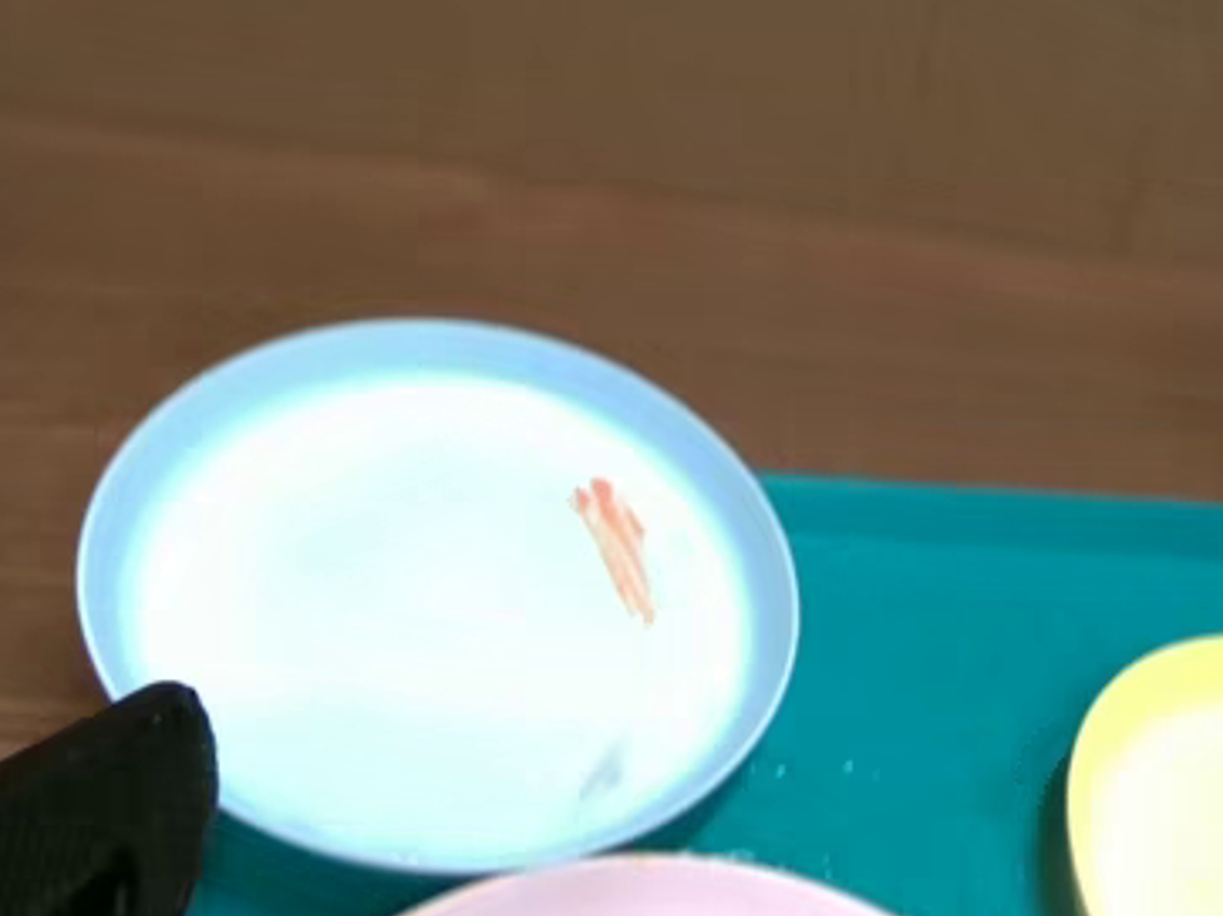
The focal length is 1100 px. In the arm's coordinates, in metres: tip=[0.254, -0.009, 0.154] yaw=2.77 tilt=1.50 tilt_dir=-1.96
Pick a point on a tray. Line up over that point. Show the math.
Tray: at (985, 594)
Where the gripper would land: below the picture
Error right in the picture ~ 0.112 m
Error up in the picture ~ 0.211 m
Picture right, in the arm's axes = (cos(yaw), sin(yaw)) = (cos(2.77), sin(2.77)) = (-0.932, 0.363)
Picture up, in the arm's axes = (-sin(yaw), cos(yaw)) = (-0.363, -0.932)
Move = error right * picture right + error up * picture up = 0.112 * (-0.932, 0.363) + 0.211 * (-0.363, -0.932) = (-0.181, -0.156) m
New position = tip + move = (0.254, -0.009) + (-0.181, -0.156) = (0.073, -0.165) m
Length of the move = sqrt((-0.181)**2 + (-0.156)**2) = 0.239 m
Already lined up (within 0.02 m)? 0.239 >= 0.02, so no
